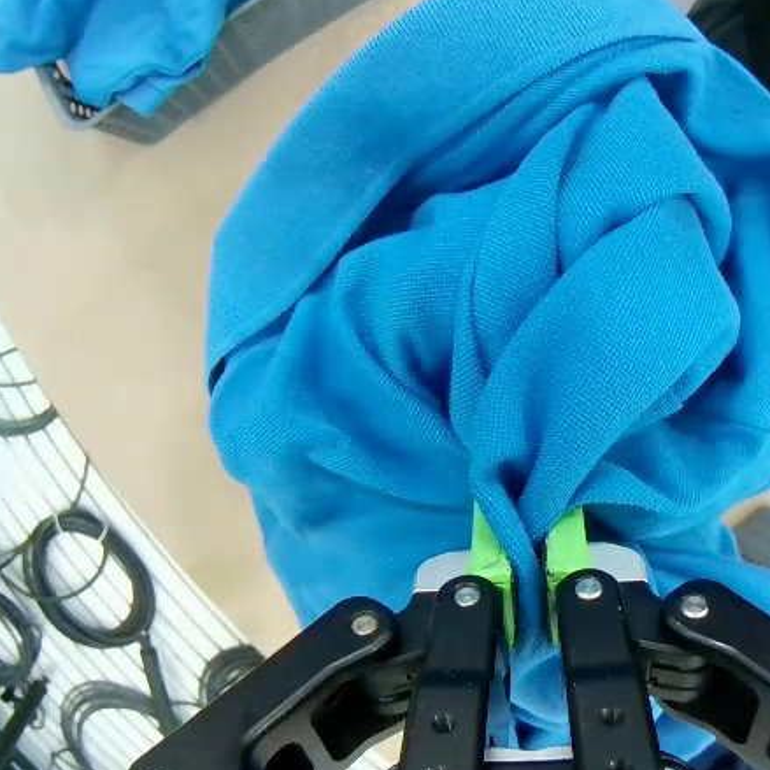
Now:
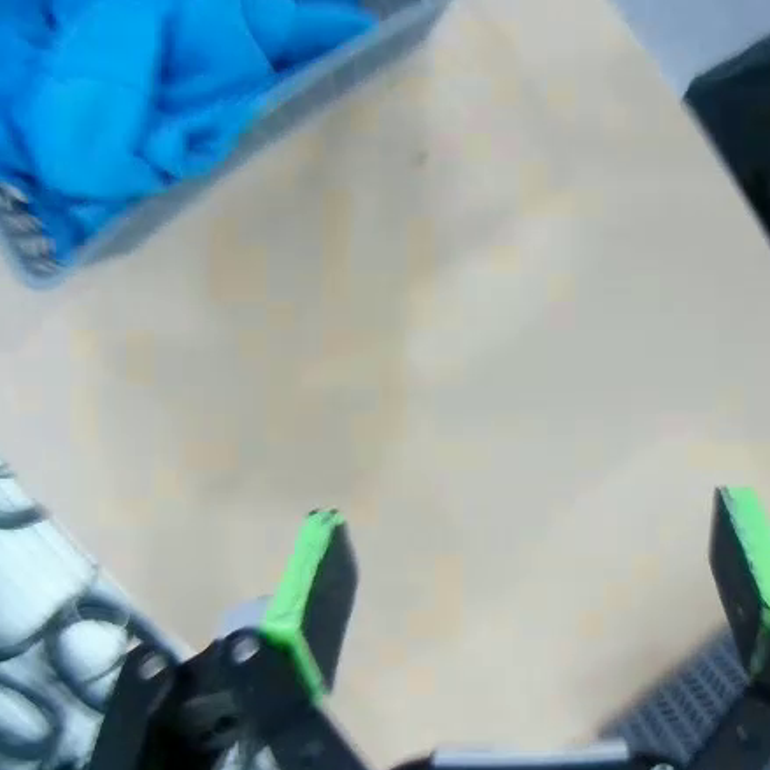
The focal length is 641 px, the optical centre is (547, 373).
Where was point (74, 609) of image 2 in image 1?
[55, 522]
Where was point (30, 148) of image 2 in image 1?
[81, 32]
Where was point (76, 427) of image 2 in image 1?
[80, 305]
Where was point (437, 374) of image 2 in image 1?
hidden
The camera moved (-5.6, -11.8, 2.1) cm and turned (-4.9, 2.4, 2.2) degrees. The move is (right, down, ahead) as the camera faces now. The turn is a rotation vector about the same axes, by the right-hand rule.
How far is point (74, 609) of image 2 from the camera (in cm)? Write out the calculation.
Same point in image 1: (55, 522)
Lens distortion: too large to triangulate
Estimated depth: about 53.3 cm
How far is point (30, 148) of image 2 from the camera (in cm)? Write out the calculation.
Same point in image 1: (81, 32)
Lens distortion: too large to triangulate
Estimated depth: about 24.2 cm
